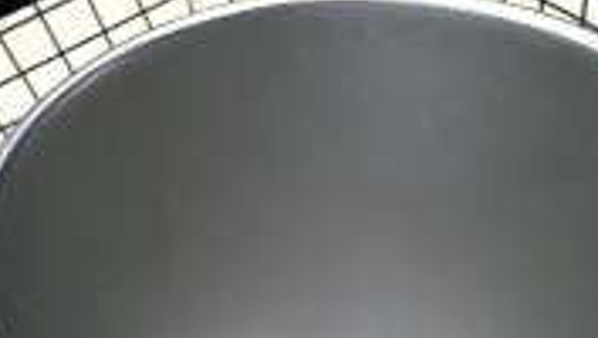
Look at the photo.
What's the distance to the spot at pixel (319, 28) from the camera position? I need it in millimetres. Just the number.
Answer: 101
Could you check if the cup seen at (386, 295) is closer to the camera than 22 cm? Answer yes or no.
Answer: Yes
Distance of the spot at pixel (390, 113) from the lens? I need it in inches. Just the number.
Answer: 4.3
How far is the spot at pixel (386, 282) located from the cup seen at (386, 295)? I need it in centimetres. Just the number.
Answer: 0.3
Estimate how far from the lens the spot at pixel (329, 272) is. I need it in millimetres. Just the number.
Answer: 128
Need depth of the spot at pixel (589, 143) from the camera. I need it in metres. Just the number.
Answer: 0.095
